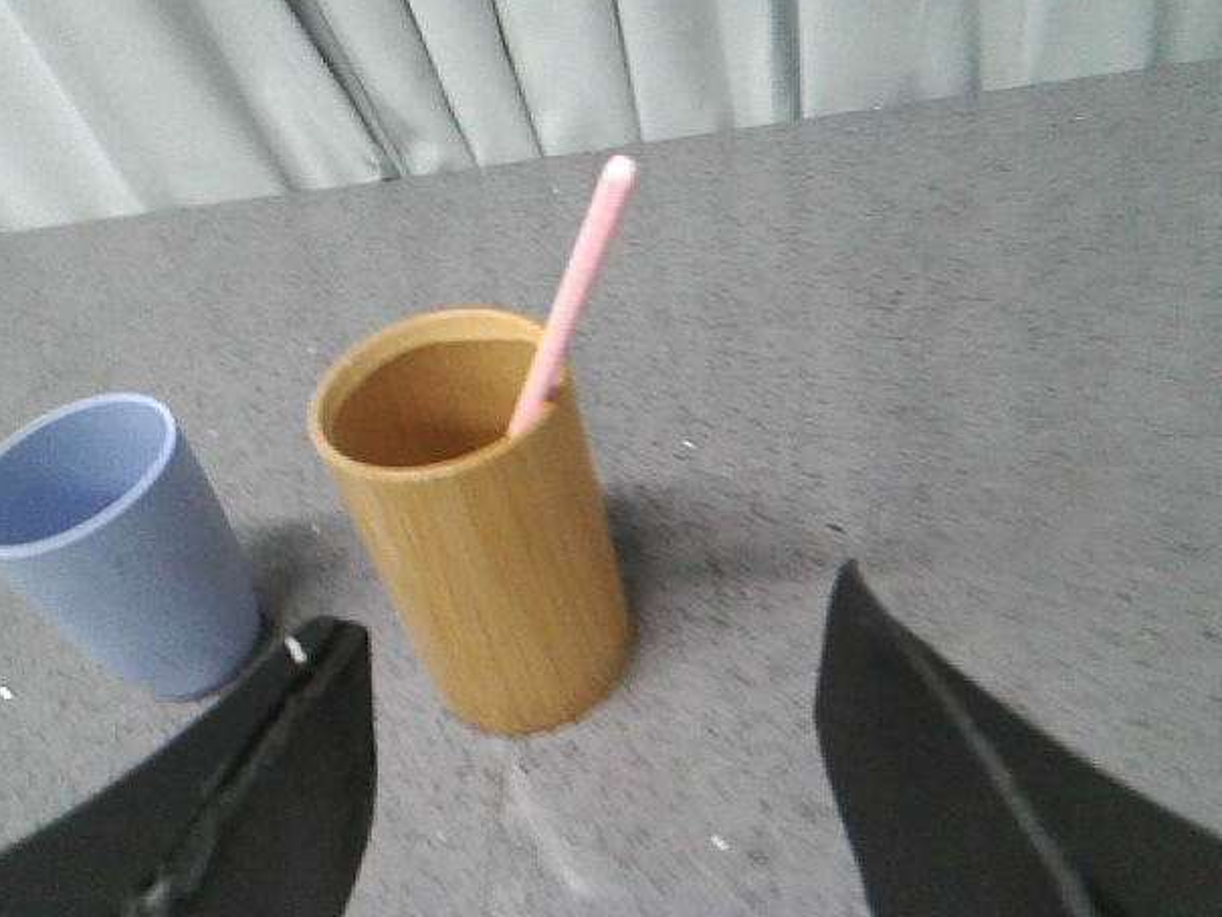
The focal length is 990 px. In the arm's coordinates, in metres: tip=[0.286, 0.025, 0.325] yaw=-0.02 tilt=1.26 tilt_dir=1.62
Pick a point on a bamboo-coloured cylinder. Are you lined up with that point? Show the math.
Bamboo-coloured cylinder: pixel (479, 524)
Spot straight below the gripper: below the image
Offset right in the image ≈ -0.054 m
Offset up in the image ≈ 0.134 m
Image right, in the arm's axes = (cos(yaw), sin(yaw)) = (cos(-0.02), sin(-0.02)) = (1.000, -0.020)
Image up, in the arm's axes = (-sin(yaw), cos(yaw)) = (0.020, 1.000)
Move = offset right × image right + offset up × image up = -0.054 × (1.000, -0.020) + 0.134 × (0.020, 1.000) = (-0.051, 0.135) m
New position = tip + move = (0.286, 0.025) + (-0.051, 0.135) = (0.235, 0.160) m
Distance to move = √((-0.051)² + 0.135²) = 0.144 m
Lined up (within 0.02 m)? 0.144 ≥ 0.02, so no
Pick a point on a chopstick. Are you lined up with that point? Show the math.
Chopstick: pixel (572, 297)
Spot straight below the gripper: below the image
Offset right in the image ≈ -0.011 m
Offset up in the image ≈ 0.149 m
Image right, in the arm's axes = (cos(yaw), sin(yaw)) = (cos(-0.02), sin(-0.02)) = (1.000, -0.020)
Image up, in the arm's axes = (-sin(yaw), cos(yaw)) = (0.020, 1.000)
Move = offset right × image right + offset up × image up = -0.011 × (1.000, -0.020) + 0.149 × (0.020, 1.000) = (-0.008, 0.149) m
New position = tip + move = (0.286, 0.025) + (-0.008, 0.149) = (0.278, 0.174) m
Distance to move = √((-0.008)² + 0.149²) = 0.149 m
Lined up (within 0.02 m)? 0.149 ≥ 0.02, so no
